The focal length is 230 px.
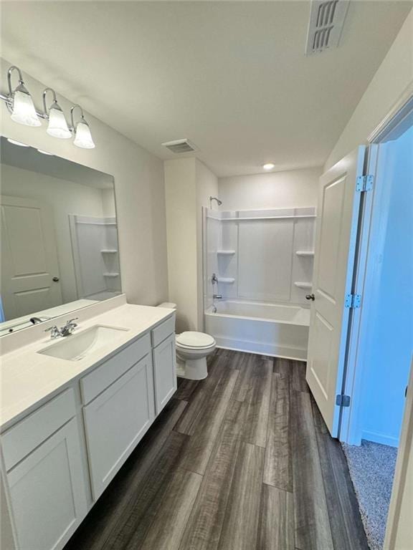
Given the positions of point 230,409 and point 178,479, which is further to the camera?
point 230,409

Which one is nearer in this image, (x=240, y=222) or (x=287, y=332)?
(x=287, y=332)

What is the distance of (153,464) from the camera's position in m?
1.48

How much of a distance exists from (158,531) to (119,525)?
207 mm

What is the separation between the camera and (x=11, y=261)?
1.23 meters

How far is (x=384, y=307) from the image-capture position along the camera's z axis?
4.91 feet

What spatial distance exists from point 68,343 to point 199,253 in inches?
69.2

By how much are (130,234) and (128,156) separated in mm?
731

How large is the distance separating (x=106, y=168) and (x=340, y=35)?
5.55 feet

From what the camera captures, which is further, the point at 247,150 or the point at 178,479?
the point at 247,150

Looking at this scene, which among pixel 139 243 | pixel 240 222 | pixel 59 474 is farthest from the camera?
pixel 240 222

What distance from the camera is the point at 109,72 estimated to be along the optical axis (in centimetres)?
129

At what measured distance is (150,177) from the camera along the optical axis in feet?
8.09

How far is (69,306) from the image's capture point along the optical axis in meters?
1.59

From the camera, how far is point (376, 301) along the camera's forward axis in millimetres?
1446

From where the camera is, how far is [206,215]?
2941 mm

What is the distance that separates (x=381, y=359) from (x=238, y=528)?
4.34ft

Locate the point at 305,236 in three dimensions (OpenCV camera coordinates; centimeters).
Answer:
(140, -55, 320)

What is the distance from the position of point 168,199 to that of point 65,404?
2.31 m

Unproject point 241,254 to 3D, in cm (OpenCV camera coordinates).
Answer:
(56, -32, 356)

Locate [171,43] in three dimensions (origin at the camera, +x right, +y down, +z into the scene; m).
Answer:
(-0.17, -1.14, 1.11)

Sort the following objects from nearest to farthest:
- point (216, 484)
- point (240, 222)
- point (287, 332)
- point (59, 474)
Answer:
point (59, 474), point (216, 484), point (287, 332), point (240, 222)

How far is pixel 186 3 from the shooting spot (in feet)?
3.01
